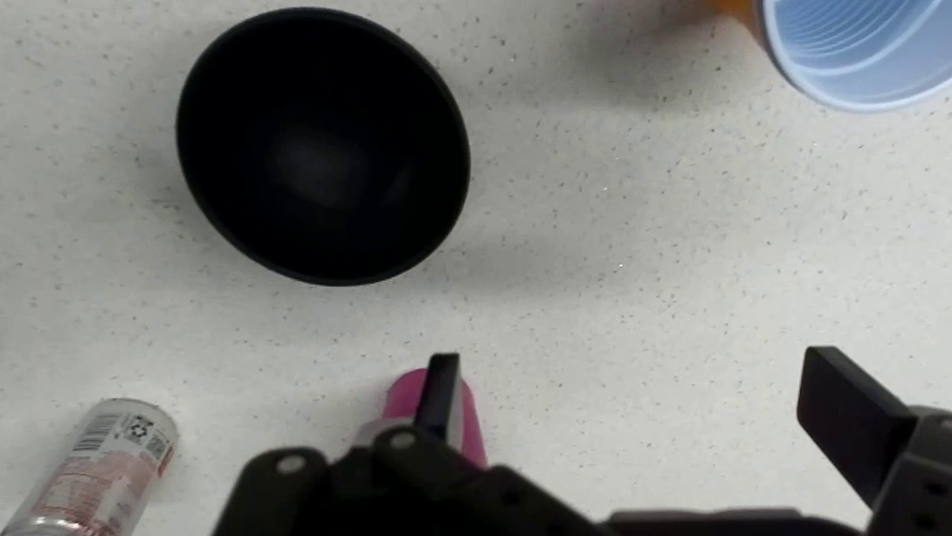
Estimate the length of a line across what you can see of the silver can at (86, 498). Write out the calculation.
Actual size ≈ 5.4 cm
Edge pixels: (49, 471), (131, 531)
Apparent size = √((131 - 49)² + (531 - 471)²) = 102 px
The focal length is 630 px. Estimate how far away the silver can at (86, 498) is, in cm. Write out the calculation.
Distance from the camera = focal length × actual size / apparent size = 630 × 5.4 / 102 = 33.4 cm
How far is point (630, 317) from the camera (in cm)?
40.2
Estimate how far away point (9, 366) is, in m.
0.383
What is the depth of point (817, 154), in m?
0.354
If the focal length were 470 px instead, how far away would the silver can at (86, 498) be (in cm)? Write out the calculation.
Distance from the camera = focal length × actual size / apparent size = 470 × 5.4 / 102 = 24.9 cm
